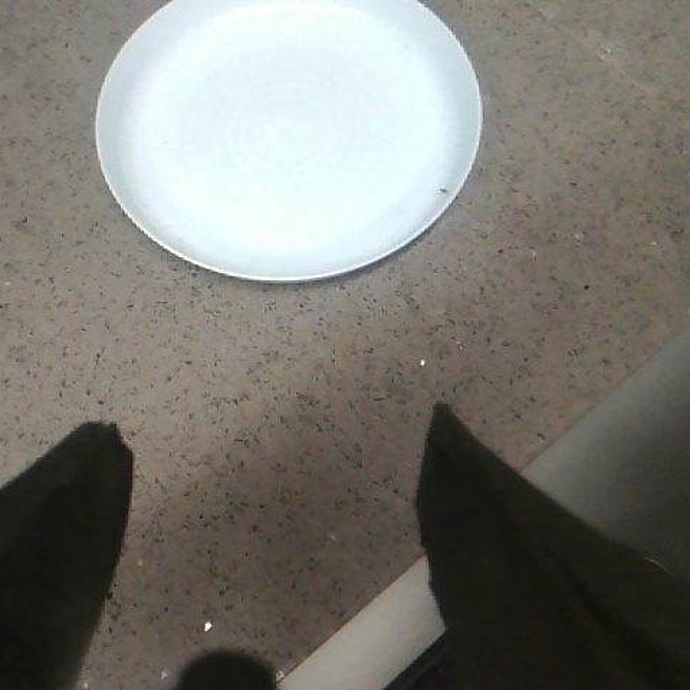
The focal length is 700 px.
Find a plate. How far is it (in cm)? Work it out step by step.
Pixel: (283, 140)
Opposite edges: (97, 140), (477, 140)
Size in pixels = 477 - 97 = 380 px
Real size ≈ 18.0 cm
Distance from the camera = focal length * real size / size in pixels = 700 * 18.0 / 380 = 33.2 cm
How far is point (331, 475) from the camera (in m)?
0.287
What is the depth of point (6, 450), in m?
0.300
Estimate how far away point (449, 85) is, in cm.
34.8
